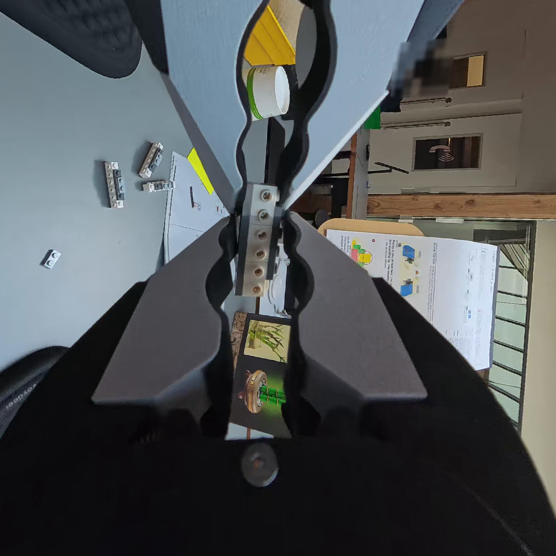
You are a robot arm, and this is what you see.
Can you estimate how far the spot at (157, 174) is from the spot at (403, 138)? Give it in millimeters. 4938
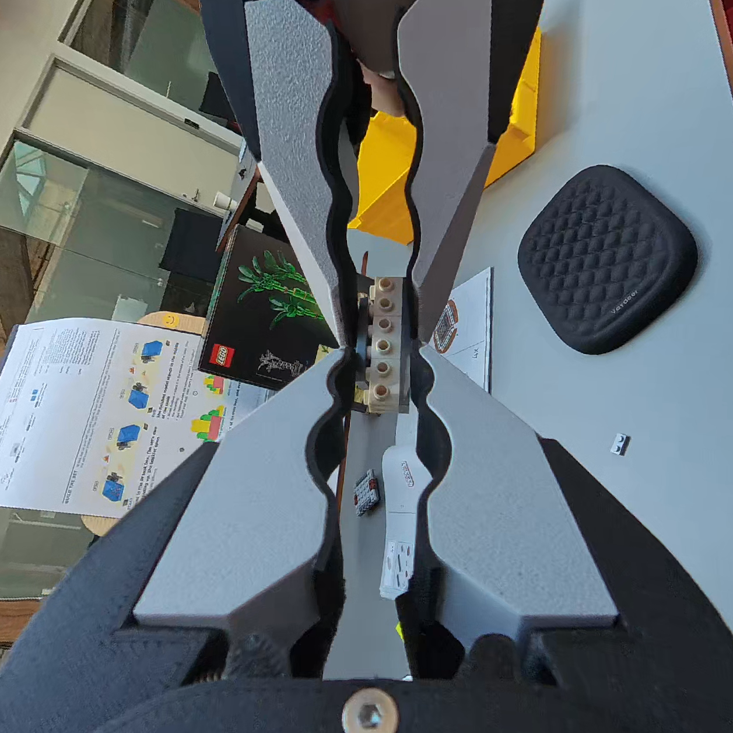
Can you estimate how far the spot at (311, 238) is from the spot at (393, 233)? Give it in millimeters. 622
